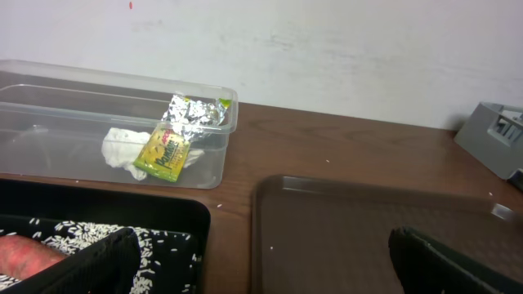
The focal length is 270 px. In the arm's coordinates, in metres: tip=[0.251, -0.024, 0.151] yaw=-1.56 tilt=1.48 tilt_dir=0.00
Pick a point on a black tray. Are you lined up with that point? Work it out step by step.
Black tray: pixel (55, 203)
Where the gripper would land if it went straight down: below the image
Offset right in the image ≈ -0.187 m
Offset up in the image ≈ 0.131 m
Image right, in the arm's axes = (cos(yaw), sin(yaw)) = (cos(-1.56), sin(-1.56)) = (0.011, -1.000)
Image up, in the arm's axes = (-sin(yaw), cos(yaw)) = (1.000, 0.011)
Move = offset right × image right + offset up × image up = -0.187 × (0.011, -1.000) + 0.131 × (1.000, 0.011) = (0.129, 0.188) m
New position = tip + move = (0.251, -0.024) + (0.129, 0.188) = (0.380, 0.164) m
Distance to move = √(0.129² + 0.188²) = 0.228 m
Lined up (within 0.02 m)? 0.228 ≥ 0.02, so no
